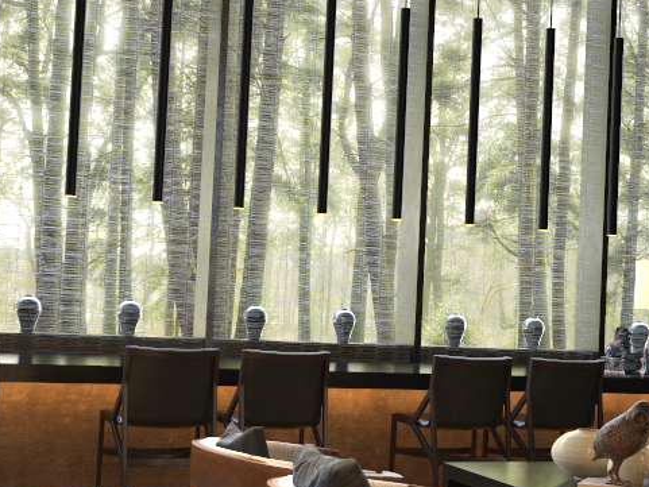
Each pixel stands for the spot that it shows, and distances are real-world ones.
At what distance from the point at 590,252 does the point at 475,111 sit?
7.14 ft

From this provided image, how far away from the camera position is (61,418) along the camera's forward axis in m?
6.34

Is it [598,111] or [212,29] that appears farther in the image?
[598,111]

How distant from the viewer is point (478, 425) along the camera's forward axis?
6.37m

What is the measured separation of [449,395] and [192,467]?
2.65 meters

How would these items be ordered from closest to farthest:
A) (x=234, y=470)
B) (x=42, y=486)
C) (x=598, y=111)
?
1. (x=234, y=470)
2. (x=42, y=486)
3. (x=598, y=111)

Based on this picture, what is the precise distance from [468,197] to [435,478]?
6.09 ft

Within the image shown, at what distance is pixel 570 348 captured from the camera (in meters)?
8.83

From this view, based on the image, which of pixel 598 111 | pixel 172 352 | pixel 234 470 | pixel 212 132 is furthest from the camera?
pixel 598 111

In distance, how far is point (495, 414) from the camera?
21.0 ft

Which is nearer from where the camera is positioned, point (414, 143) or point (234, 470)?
point (234, 470)

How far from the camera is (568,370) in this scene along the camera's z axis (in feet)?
21.2

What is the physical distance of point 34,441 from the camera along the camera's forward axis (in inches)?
248

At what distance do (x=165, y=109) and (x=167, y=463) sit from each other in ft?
6.51

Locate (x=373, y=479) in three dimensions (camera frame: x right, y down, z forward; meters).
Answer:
(0.15, 0.72, 3.66)

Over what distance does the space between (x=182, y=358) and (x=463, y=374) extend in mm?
1517

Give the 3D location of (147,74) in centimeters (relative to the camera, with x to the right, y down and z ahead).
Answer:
(-309, -294, 2094)

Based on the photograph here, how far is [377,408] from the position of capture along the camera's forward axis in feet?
22.8

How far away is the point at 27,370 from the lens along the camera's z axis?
596 cm

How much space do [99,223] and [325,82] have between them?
46.6 feet

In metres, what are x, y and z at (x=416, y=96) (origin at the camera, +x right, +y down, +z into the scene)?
(0.66, -1.05, 8.57)

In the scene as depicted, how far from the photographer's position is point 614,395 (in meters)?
7.49
